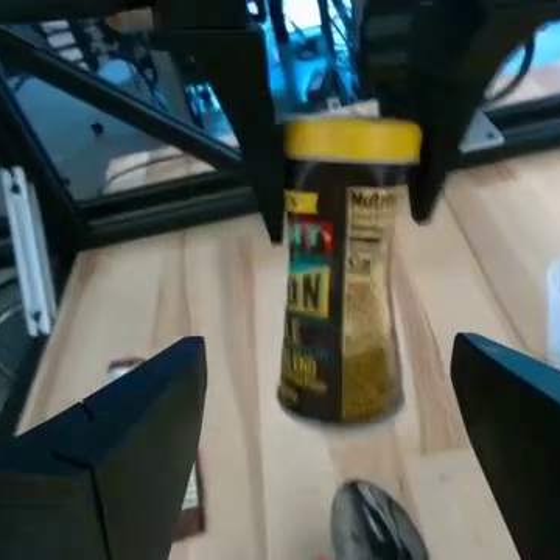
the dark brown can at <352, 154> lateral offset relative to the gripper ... Right by 0.6 cm.
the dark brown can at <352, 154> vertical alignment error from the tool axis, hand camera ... Up by 3.7 cm.
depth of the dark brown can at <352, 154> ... 14.5 cm.
